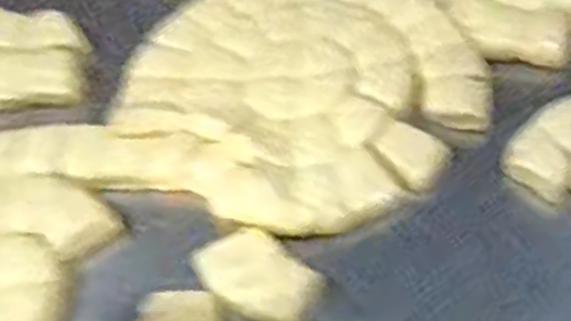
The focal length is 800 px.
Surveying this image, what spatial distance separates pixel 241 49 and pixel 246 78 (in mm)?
43

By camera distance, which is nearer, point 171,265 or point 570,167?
point 570,167

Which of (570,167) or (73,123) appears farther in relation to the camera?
(73,123)

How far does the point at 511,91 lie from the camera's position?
0.740 meters

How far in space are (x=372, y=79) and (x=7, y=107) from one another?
35.9 cm

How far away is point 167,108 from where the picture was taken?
0.791 m

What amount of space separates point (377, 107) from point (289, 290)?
20.0 cm

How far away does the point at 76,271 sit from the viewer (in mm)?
725

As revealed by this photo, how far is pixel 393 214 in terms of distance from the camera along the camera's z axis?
69.2 centimetres

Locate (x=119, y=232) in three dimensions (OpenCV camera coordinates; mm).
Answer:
(-141, 62, 741)

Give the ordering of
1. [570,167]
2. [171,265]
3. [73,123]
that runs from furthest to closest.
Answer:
[73,123] → [171,265] → [570,167]

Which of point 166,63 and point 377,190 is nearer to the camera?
point 377,190

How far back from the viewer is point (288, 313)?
0.638 m

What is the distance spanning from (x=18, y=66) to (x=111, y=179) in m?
0.196

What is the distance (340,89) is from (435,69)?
0.304 ft

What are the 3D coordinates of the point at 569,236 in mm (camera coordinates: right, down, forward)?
(240, 65, 656)

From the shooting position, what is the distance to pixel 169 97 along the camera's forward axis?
0.797 metres

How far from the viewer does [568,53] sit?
760 mm

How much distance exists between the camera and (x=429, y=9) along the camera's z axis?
2.634ft

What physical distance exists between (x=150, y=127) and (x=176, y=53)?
9.4cm

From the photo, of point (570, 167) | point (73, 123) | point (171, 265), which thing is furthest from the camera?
point (73, 123)

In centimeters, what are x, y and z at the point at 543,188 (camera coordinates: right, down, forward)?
(21.8, 2.4, 66.1)

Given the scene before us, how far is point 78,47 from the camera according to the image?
88.5 centimetres
